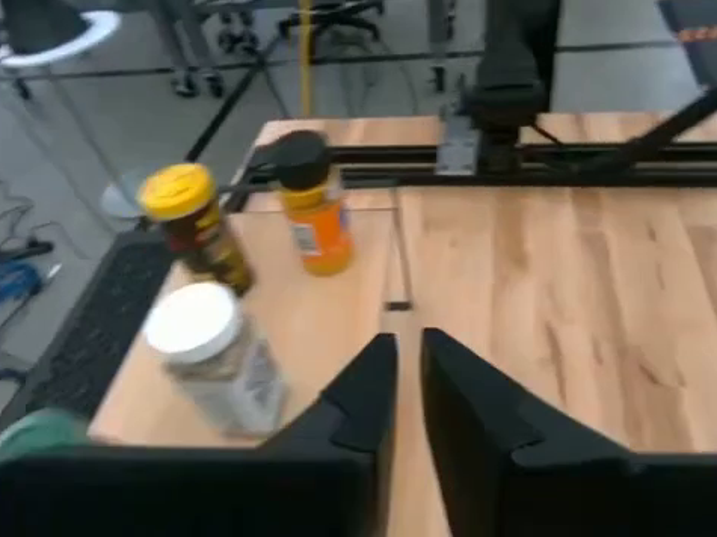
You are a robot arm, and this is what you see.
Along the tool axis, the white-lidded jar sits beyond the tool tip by 4.7 inches.
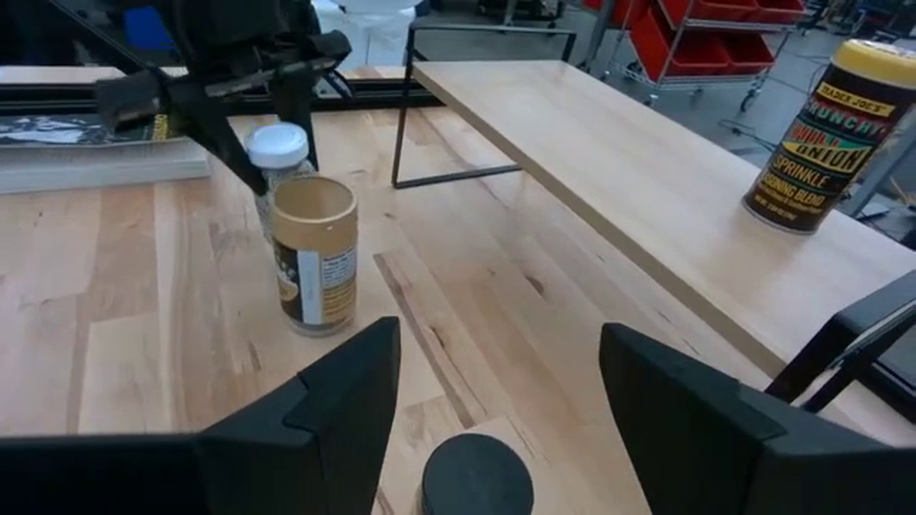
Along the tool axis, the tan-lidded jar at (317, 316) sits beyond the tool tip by 8.4 inches.
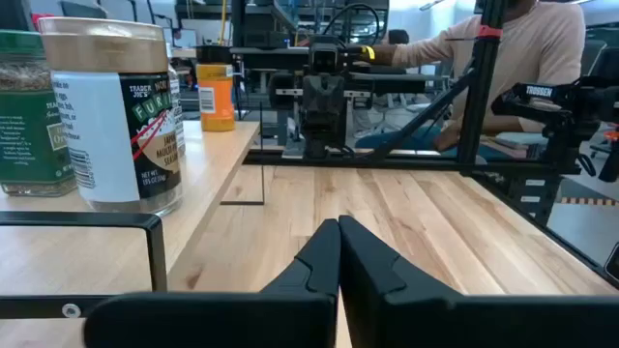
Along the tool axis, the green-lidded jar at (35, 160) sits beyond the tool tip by 4.1 inches.
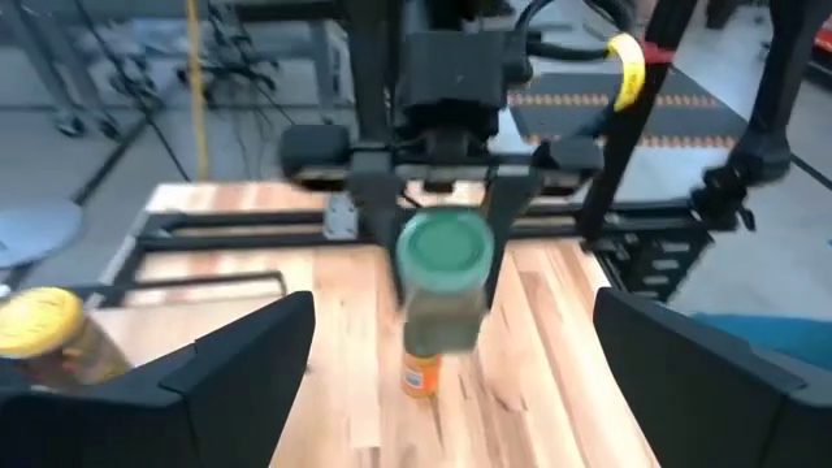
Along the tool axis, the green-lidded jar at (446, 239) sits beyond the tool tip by 3.7 inches.
